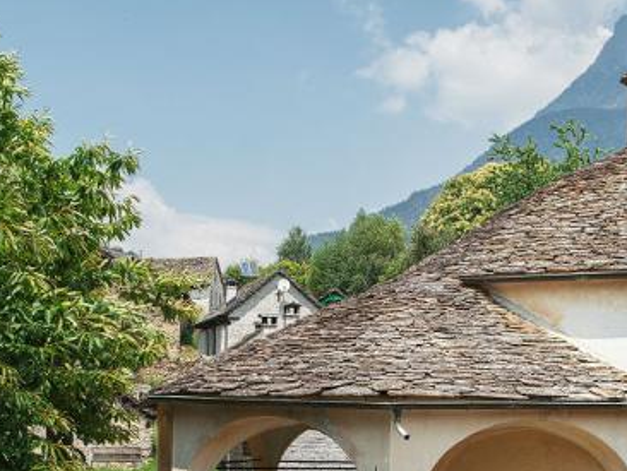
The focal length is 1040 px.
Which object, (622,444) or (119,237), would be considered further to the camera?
(622,444)

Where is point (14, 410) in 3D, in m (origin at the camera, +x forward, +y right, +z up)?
(9.37, -2.66, -1.56)

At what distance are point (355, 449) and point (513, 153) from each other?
34.1 m

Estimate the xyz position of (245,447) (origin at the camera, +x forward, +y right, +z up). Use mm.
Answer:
(22283, -1457, -4575)

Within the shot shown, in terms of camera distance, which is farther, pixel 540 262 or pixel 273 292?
pixel 273 292

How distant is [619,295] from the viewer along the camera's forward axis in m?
16.3

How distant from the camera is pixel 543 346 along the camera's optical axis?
16.1 meters

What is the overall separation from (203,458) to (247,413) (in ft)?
4.39

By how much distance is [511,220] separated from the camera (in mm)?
19271

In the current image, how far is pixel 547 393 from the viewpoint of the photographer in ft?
47.7

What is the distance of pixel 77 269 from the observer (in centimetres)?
1187

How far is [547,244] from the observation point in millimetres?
17673

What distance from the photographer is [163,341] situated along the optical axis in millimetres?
12027

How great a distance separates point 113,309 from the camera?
34.7 ft

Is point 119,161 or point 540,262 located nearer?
point 119,161

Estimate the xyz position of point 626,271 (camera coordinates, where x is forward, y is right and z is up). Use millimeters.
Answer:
(15874, 4830, -550)

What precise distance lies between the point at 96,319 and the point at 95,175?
7.95ft

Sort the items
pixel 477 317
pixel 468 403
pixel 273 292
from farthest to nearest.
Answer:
pixel 273 292 → pixel 477 317 → pixel 468 403

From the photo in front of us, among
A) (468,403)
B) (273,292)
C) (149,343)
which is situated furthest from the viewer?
(273,292)

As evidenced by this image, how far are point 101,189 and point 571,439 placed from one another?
7914 millimetres

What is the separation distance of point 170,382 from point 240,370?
148 cm

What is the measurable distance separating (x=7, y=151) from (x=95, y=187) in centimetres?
122

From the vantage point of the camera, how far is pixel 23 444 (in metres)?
9.55
